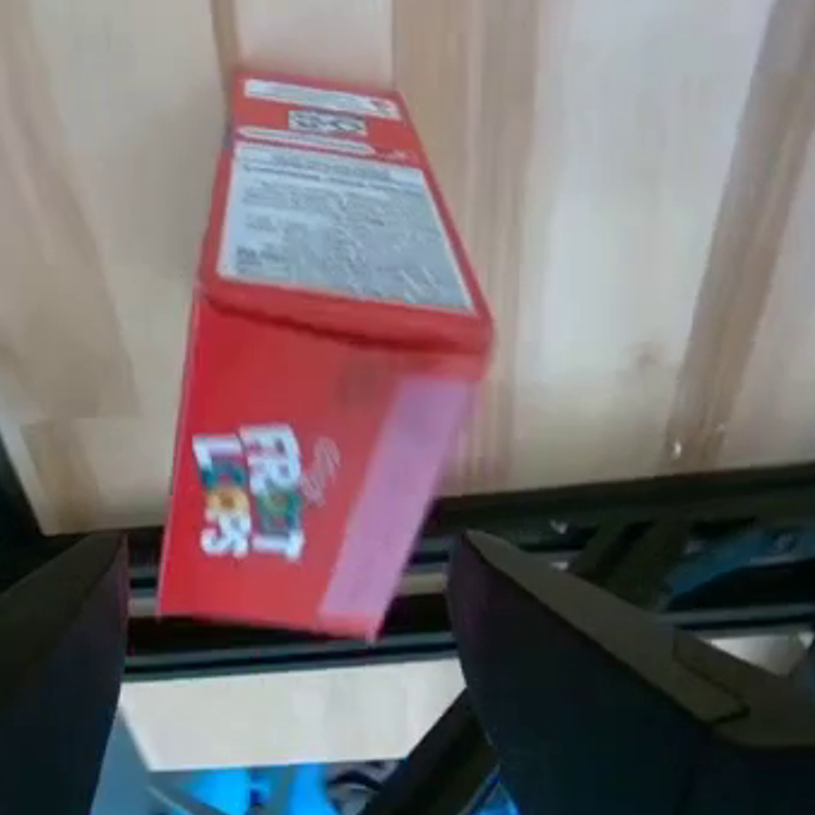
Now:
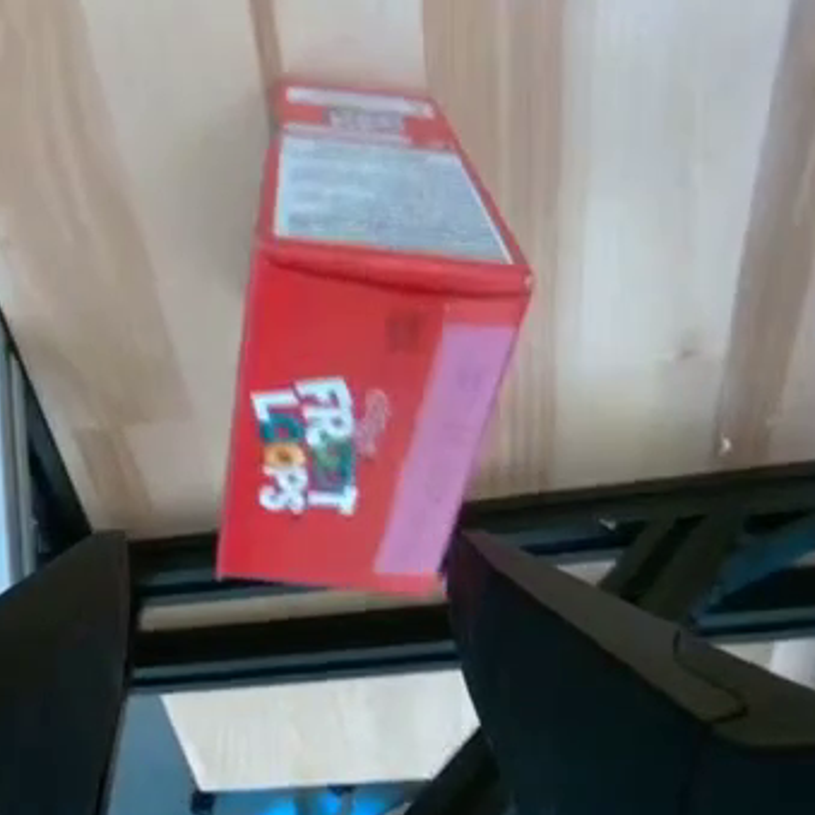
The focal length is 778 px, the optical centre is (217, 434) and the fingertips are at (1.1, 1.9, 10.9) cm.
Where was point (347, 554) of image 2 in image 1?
[291, 597]
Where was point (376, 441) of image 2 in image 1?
[324, 489]
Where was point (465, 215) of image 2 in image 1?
[426, 249]
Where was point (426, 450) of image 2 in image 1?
[376, 499]
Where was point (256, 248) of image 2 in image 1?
[198, 288]
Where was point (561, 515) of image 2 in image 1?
[515, 518]
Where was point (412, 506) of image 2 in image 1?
[361, 551]
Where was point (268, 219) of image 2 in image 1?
[213, 255]
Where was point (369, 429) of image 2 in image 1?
[316, 477]
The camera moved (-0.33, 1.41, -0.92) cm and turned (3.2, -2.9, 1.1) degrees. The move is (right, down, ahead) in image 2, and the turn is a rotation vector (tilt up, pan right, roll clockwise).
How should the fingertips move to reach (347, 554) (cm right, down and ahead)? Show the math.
Same point in image 1: (291, 597)
Lens distortion: small
Corrected for the turn = (291, 597) rotated by (-3.2, 2.9, -1.1) degrees = (336, 642)
Shift in y = 642 − 554 = 88 px
Pixels from centre = 642 − 434 = 208 px
Depth = (focal length × move down − pixels from centre × move ahead) ÷ shift = (778 × 1.41 − 208 × (-0.92)) ÷ 88 = (1096.98 − (-191.36)) ÷ 88 = 1288.34 ÷ 88 = 14.6 cm
Right of the camera = (x − centre x) × depth ÷ focal length = (347 − 217) × 14.6 ÷ 778 = 2.4 cm
Down from the camera = (y − centre y) × depth ÷ focal length = (554 − 434) × 14.6 ÷ 778 = 2.3 cm
Offset = (right, down, depth) − fingertips = (2.4, 2.3, 14.6) − (1.1, 1.9, 10.9) = (1.3, 0.4, 3.7) cm
Would closing now pinch that exact spot? no
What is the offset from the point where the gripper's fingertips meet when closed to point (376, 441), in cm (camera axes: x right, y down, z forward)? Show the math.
Same point in image 1: (324, 489)
Lens distortion: small
Corrected for the turn = (324, 489) rotated by (-3.2, 2.9, -1.1) degrees = (367, 531)
Shift in y = 531 − 441 = 90 px
Pixels from centre = 531 − 434 = 97 px
Depth = (focal length × move down − pixels from centre × move ahead) ÷ shift = (778 × 1.41 − 97 × (-0.92)) ÷ 90 = (1096.98 − (-89.24)) ÷ 90 = 1186.22 ÷ 90 = 13.2 cm
Right of the camera = (x − centre x) × depth ÷ focal length = (376 − 217) × 13.2 ÷ 778 = 2.7 cm
Down from the camera = (y − centre y) × depth ÷ focal length = (441 − 434) × 13.2 ÷ 778 = 0.1 cm
Offset = (right, down, depth) − fingertips = (2.7, 0.1, 13.2) − (1.1, 1.9, 10.9) = (1.6, -1.8, 2.3) cm
Would closing now pinch that exact spot? no
